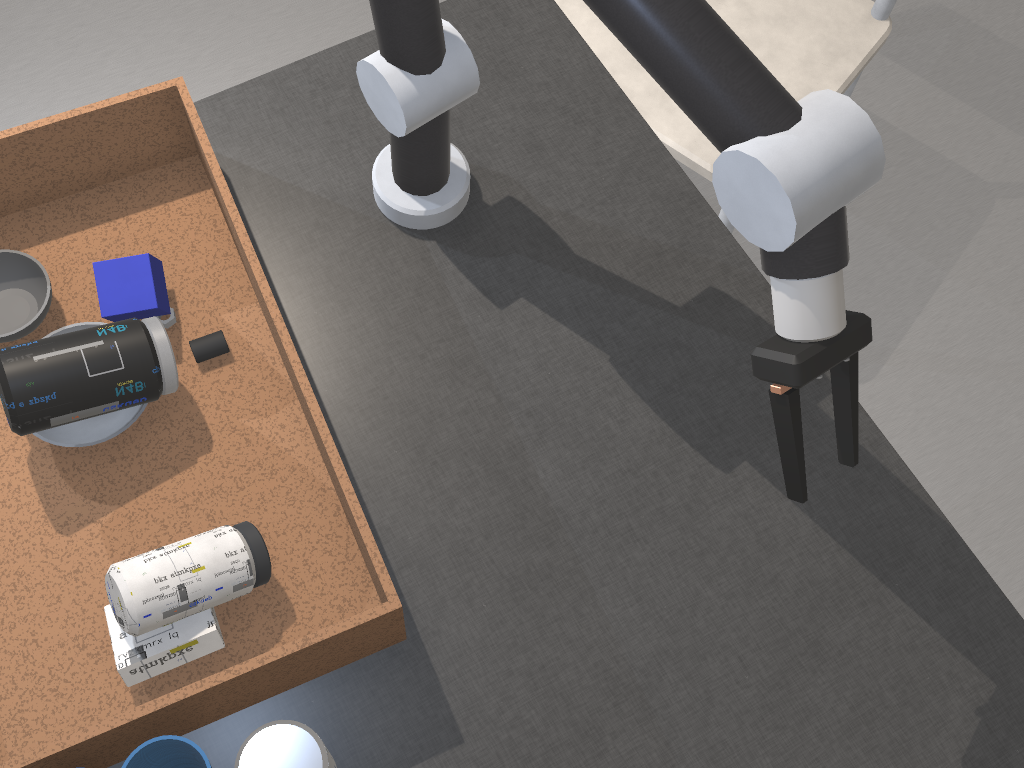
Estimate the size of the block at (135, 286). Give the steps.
Real size ≈ 6.5 cm
Edges: (98, 293), (165, 282)
Size in pixels = sqrt((165 - 98)^2 + (293 - 282)^2) = 68 px
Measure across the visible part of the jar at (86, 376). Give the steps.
Real size ≈ 7.8 cm
Edges: (76, 331), (96, 415)
Size in pixels = sqrt((96 - 76)^2 + (415 - 331)^2) = 86 px
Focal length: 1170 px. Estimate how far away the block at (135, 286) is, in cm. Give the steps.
Distance = focal length * real size / size in pixels = 1170 * 6.5 / 68 = 111.8 cm
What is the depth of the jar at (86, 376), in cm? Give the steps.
Distance = focal length * real size / size in pixels = 1170 * 7.8 / 86 = 106.1 cm
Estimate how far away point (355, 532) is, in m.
1.075
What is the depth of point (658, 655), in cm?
109.2
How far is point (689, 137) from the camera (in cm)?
164.0
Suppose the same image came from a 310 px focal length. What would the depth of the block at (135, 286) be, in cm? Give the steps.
Distance = focal length * real size / size in pixels = 310 * 6.5 / 68 = 29.6 cm
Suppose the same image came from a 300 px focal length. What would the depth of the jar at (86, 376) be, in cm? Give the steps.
Distance = focal length * real size / size in pixels = 300 * 7.8 / 86 = 27.2 cm
